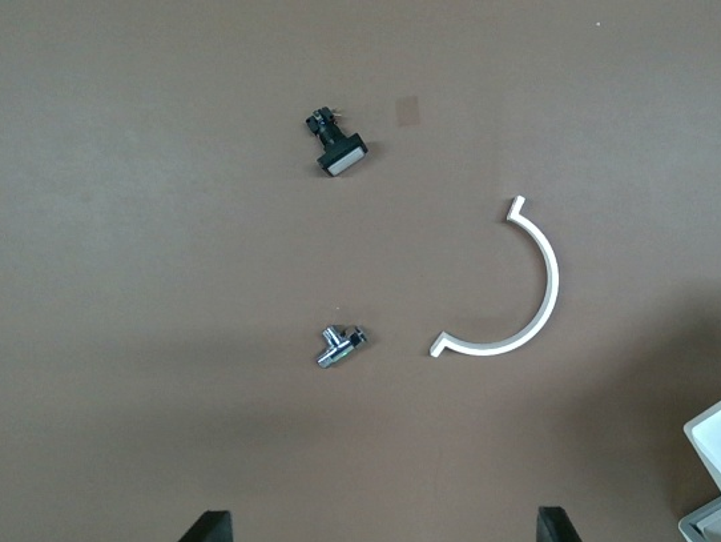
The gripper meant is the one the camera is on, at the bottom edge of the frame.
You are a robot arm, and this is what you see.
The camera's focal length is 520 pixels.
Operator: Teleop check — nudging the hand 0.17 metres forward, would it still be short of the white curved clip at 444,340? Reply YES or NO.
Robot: YES
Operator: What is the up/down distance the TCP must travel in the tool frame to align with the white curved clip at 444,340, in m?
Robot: up by 0.010
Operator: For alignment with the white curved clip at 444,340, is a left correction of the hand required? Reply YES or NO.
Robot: NO
